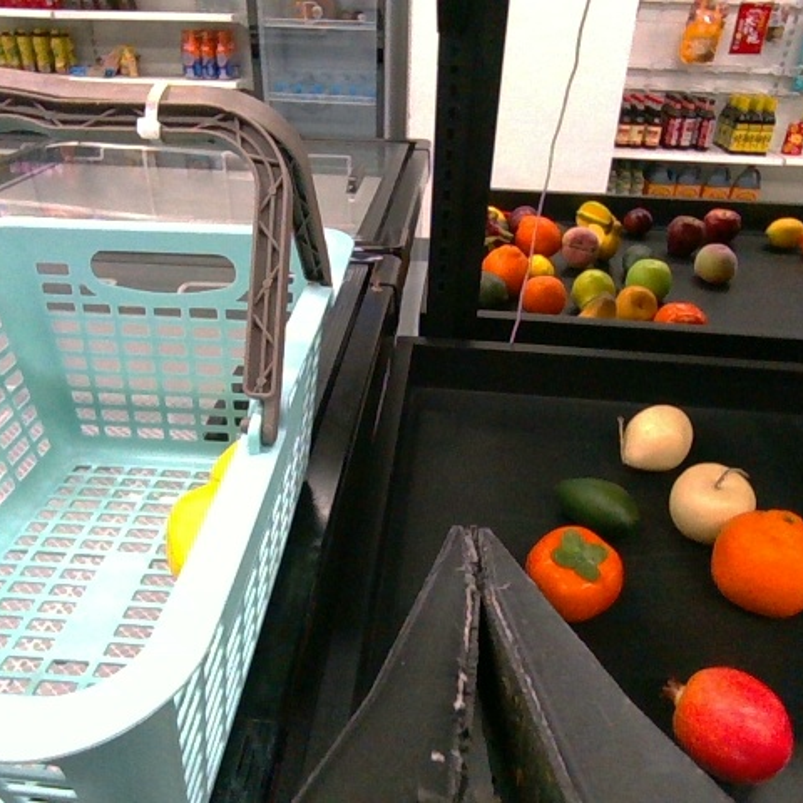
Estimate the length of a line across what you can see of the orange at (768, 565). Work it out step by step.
Real size ≈ 9.5 cm
Opposite edges: (768, 511), (768, 616)
Apparent size = 616 − 511 = 105 px
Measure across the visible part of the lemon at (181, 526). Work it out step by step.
Real size ≈ 4.9 cm
Opposite edges: (167, 560), (200, 485)
Apparent size = √((200 − 167)² + (560 − 485)²) = 82 px
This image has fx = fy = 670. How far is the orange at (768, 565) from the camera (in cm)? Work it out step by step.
Depth = focal length × real size / apparent size = 670 × 9.5 / 105 = 60.6 cm
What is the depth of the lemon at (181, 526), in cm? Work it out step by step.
Depth = focal length × real size / apparent size = 670 × 4.9 / 82 = 40.0 cm
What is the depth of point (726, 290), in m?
1.30
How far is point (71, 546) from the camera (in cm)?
45.5
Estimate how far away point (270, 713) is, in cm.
36.0
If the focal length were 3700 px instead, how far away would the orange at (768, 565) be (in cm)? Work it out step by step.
Depth = focal length × real size / apparent size = 3700 × 9.5 / 105 = 334.8 cm
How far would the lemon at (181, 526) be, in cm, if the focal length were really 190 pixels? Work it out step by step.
Depth = focal length × real size / apparent size = 190 × 4.9 / 82 = 11.4 cm
